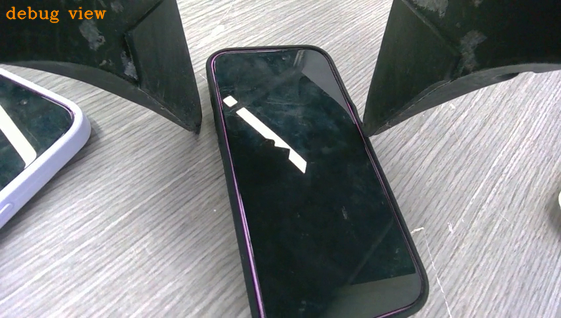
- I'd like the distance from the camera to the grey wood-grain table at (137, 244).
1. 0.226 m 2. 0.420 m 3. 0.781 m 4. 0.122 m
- 4.
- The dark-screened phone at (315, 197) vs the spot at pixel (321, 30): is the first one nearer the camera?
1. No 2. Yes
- 2.
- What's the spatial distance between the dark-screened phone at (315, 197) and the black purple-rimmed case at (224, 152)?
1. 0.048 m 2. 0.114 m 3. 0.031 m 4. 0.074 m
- 1.
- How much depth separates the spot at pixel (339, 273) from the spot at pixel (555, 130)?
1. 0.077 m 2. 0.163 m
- 1.
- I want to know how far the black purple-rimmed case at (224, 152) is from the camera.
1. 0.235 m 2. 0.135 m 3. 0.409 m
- 2.
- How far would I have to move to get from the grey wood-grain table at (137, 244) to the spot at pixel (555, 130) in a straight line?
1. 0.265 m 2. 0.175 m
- 1.
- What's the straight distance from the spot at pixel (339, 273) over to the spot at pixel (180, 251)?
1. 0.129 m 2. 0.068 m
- 2.
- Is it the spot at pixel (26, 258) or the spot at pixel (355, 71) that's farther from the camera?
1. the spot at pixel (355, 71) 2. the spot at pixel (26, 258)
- 1.
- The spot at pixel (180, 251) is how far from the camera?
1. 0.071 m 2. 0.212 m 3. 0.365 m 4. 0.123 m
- 4.
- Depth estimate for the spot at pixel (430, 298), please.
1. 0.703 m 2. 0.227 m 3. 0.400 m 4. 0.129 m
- 4.
